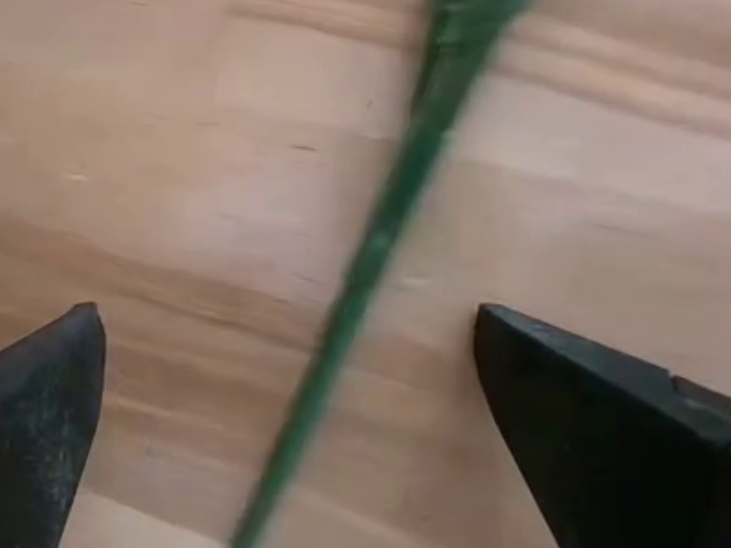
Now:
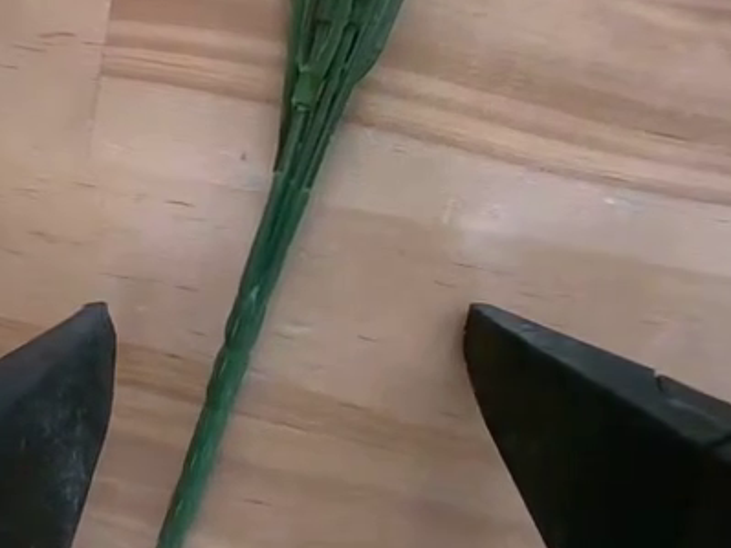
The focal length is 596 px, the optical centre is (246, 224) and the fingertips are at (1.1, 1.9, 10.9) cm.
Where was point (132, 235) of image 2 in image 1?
[250, 178]
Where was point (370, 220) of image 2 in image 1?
[502, 175]
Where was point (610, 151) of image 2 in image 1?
out of view
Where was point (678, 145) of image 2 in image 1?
out of view
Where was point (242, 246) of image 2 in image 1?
[365, 195]
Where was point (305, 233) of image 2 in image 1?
[433, 185]
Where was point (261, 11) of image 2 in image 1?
out of view
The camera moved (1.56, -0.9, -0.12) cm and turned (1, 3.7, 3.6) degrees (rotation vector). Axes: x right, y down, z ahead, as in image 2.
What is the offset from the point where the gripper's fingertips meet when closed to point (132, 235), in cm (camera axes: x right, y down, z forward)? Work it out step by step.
Same point in image 1: (250, 178)
Lens distortion: small
With the camera's turn undone = (250, 178) rotated by (-1, -3.7, -3.6) degrees = (209, 189)
Parallax in x = 209 - 132 = 77 px
Pixels from centre = 209 - 246 = -37 px
Depth = (focal length × move right - pixels from centre × move ahead) / parallax = (596 × 1.56 - (-37) × (-0.12)) / 77 = (929.76 - 4.44) / 77 = 925.32 / 77 = 12.0 cm
Right of the camera = (x - centre x) × depth / focal length = (132 - 246) × 12.0 / 596 = -2.3 cm
Down from the camera = (y - centre y) × depth / focal length = (235 - 224) × 12.0 / 596 = 0.2 cm
From the fingertips = (right, down, depth) - fingertips = (-2.3, 0.2, 12.0) - (1.1, 1.9, 10.9) = (-3.4, -1.7, 1.1) cm
Between the fingers? no
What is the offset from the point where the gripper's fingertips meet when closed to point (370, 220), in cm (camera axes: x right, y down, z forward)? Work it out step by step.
Same point in image 1: (502, 175)
Lens distortion: small
With the camera's turn undone = (502, 175) rotated by (-1, -3.7, -3.6) degrees = (454, 172)
Parallax in x = 454 - 370 = 84 px
Pixels from centre = 454 - 246 = 208 px
Depth = (focal length × move right - pixels from centre × move ahead) / parallax = (596 × 1.56 - 208 × (-0.12)) / 84 = (929.76 - (-24.96)) / 84 = 954.72 / 84 = 11.4 cm
Right of the camera = (x - centre x) × depth / focal length = (370 - 246) × 11.4 / 596 = 2.4 cm
Down from the camera = (y - centre y) × depth / focal length = (220 - 224) × 11.4 / 596 = -0.1 cm
From the fingertips = (right, down, depth) - fingertips = (2.4, -0.1, 11.4) - (1.1, 1.9, 10.9) = (1.3, -2.0, 0.5) cm
Between the fingers? maybe
